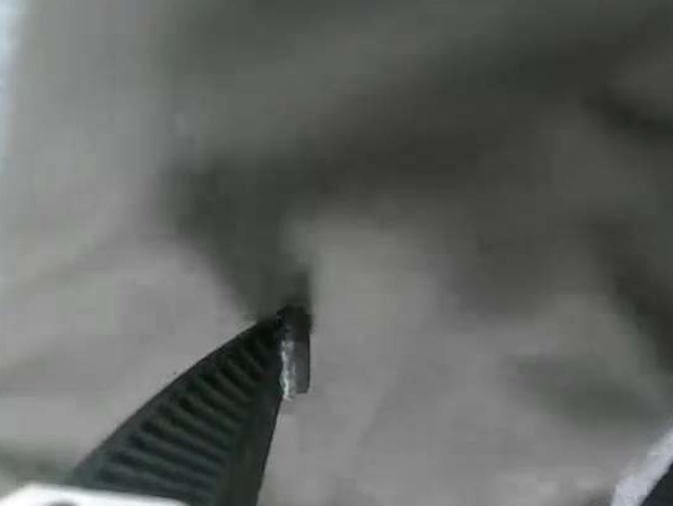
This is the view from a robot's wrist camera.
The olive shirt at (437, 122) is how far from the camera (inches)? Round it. Roughly 5 in
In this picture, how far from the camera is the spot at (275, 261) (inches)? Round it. Roughly 6 in
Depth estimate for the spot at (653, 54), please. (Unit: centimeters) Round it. Roughly 11 cm
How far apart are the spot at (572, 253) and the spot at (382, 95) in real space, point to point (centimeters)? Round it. Roughly 6 cm
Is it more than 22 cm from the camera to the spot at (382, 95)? No
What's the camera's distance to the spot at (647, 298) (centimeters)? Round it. Roughly 13 cm
